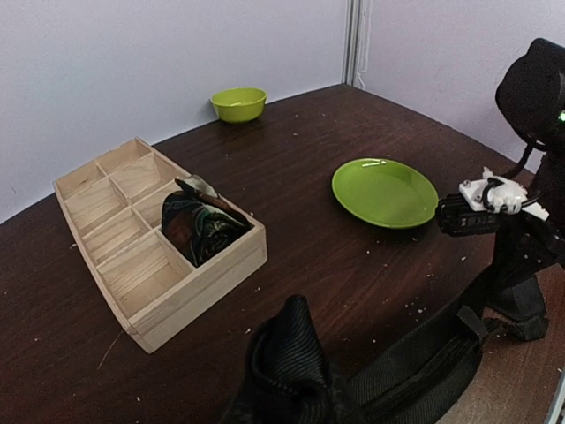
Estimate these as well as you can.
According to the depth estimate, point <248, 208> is 0.39 meters from the camera.
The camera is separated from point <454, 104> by 0.63 meters.
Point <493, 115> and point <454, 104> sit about 0.11 meters from each other.
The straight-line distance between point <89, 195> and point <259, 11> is 0.50 meters.
